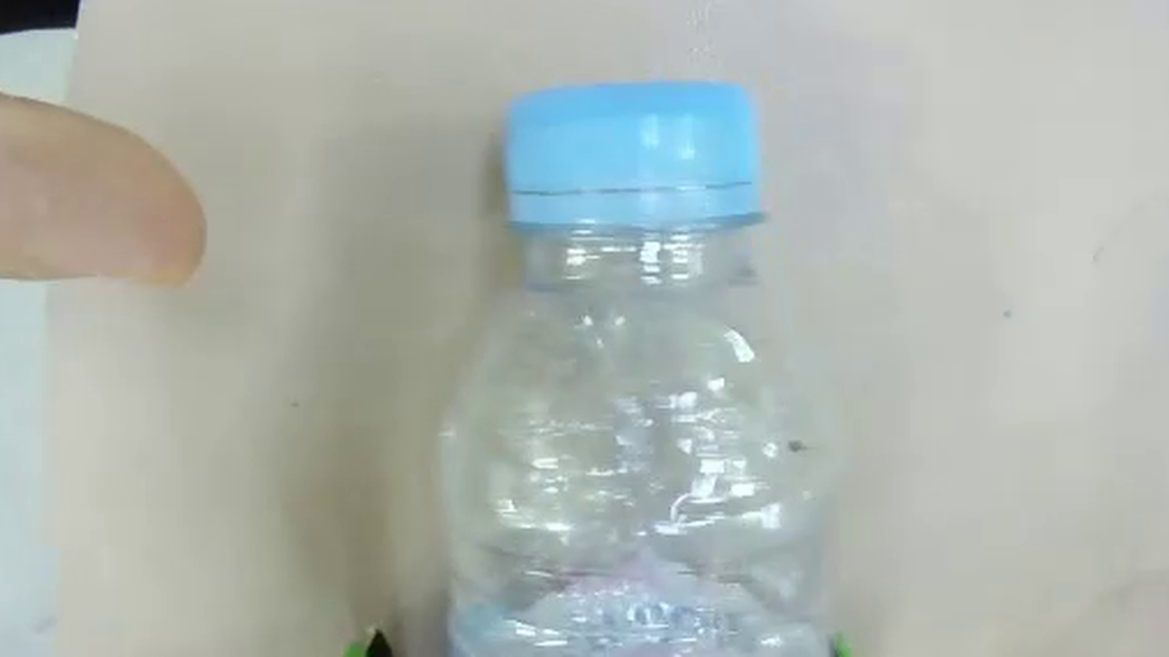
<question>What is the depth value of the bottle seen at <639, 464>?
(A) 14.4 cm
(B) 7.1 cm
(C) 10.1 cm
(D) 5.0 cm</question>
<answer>C</answer>
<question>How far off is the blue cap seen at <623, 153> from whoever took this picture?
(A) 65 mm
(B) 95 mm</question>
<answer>B</answer>
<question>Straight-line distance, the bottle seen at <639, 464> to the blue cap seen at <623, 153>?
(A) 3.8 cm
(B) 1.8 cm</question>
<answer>A</answer>
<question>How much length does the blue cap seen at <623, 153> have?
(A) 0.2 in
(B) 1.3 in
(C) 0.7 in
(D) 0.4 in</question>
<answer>B</answer>
